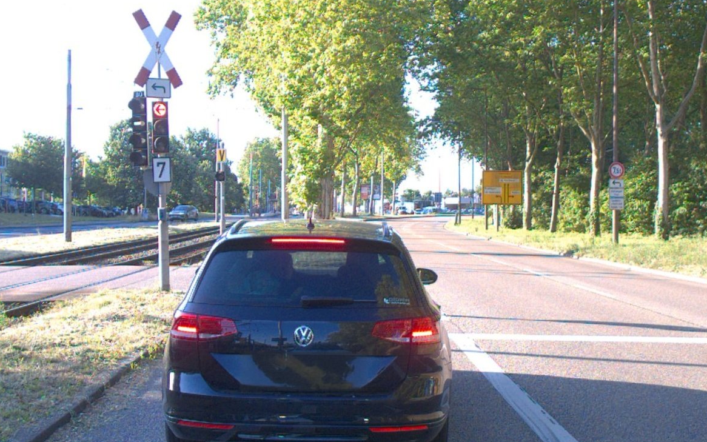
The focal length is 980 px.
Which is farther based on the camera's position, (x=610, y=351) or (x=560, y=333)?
(x=560, y=333)

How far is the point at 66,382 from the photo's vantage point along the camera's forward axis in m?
7.94

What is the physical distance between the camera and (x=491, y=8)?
4838 cm

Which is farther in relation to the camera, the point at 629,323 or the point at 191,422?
the point at 629,323

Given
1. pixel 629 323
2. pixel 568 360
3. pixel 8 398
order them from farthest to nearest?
pixel 629 323 → pixel 568 360 → pixel 8 398

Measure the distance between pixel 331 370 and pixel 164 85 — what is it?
1145 centimetres

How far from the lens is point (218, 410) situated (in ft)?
17.7

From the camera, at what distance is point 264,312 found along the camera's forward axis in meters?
5.35

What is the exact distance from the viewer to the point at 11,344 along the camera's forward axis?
9.90 meters

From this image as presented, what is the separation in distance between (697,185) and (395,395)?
166 feet

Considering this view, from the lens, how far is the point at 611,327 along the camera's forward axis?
1345 cm

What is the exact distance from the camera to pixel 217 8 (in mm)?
58417

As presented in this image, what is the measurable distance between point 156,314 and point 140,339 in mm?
2211

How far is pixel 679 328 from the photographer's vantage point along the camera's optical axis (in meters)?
13.5

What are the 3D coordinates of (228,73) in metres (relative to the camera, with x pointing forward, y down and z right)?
(63.38, -9.09, -8.08)

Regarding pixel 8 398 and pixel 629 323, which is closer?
pixel 8 398

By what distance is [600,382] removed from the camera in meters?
9.01

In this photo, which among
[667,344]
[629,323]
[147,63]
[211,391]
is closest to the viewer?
[211,391]

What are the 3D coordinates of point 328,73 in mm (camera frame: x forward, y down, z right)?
(37510, -5393, -972)

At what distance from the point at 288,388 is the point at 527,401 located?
335 centimetres

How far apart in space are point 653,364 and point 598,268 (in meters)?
19.0

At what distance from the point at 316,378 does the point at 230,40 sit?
57.5m

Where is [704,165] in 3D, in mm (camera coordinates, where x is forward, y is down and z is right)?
(51802, -2793, 18536)
